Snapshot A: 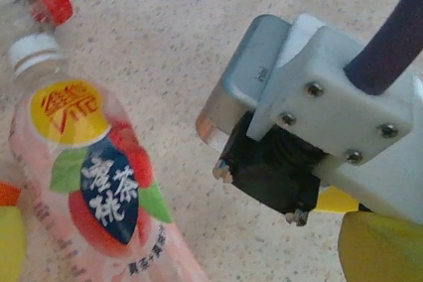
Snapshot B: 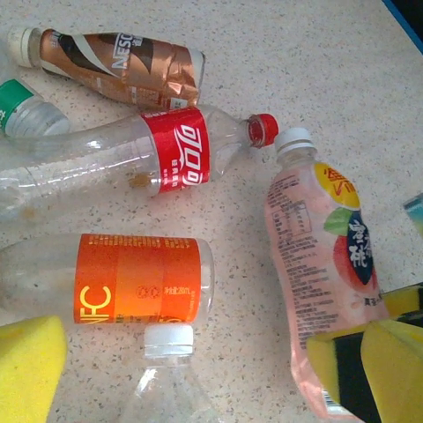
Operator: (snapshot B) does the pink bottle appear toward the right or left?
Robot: right
